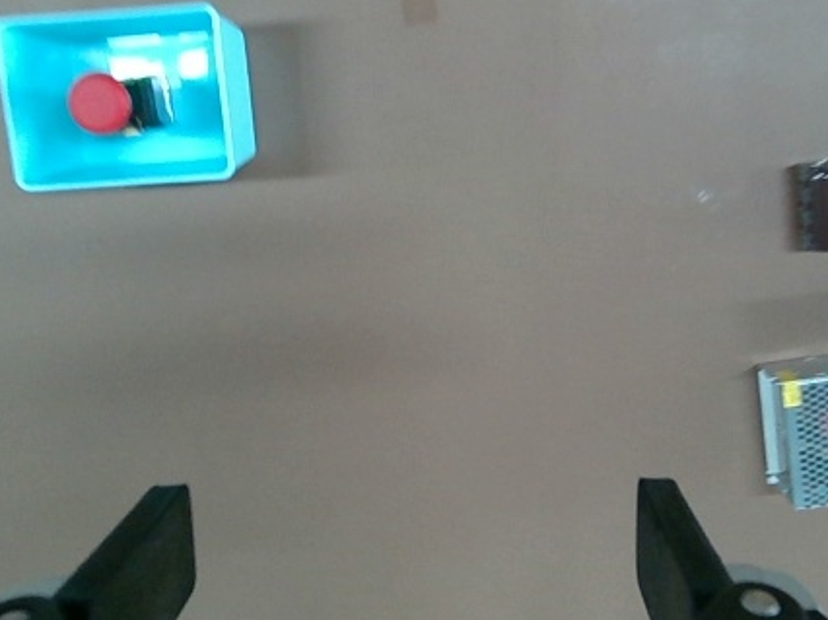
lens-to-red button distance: 18 inches.
